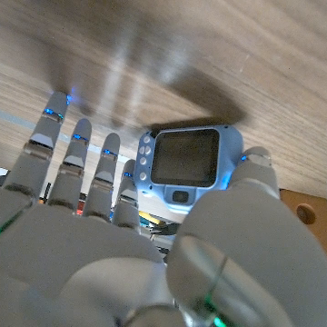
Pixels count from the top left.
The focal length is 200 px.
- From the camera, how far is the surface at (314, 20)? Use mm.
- 94 mm
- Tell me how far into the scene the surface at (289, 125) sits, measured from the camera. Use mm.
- 153 mm
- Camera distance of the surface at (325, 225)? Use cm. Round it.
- 24 cm
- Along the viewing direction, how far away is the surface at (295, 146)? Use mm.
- 174 mm
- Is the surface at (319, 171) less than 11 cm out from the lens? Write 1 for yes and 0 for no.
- 0
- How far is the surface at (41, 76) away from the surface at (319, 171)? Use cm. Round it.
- 24 cm
